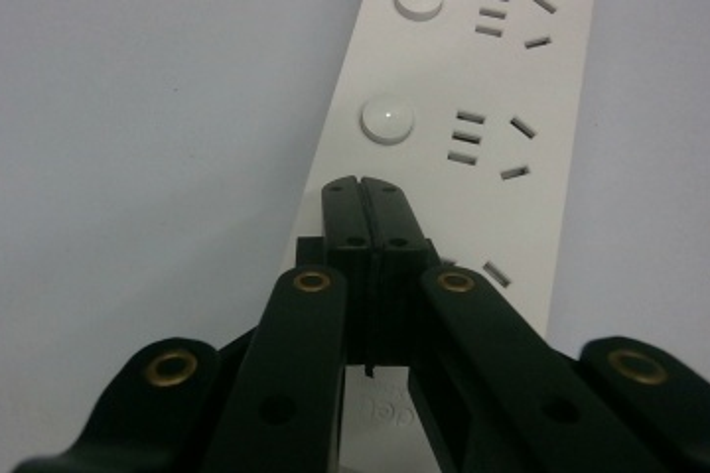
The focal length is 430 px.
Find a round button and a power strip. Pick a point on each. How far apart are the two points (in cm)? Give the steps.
Round button: at (389, 113), depth ≈ 10.7 cm
Power strip: at (450, 123), depth ≈ 10.8 cm
Gap in the image plane ≈ 1.6 cm
Depth gap = 10.8 - 10.7 = 0.1 cm
Total distance = √(gap in the image plane² + depth gap²) = √(1.6² + 0.1²) = 1.6 cm
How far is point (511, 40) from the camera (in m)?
0.127
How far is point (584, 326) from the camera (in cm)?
13.3
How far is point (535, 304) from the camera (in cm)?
9.6
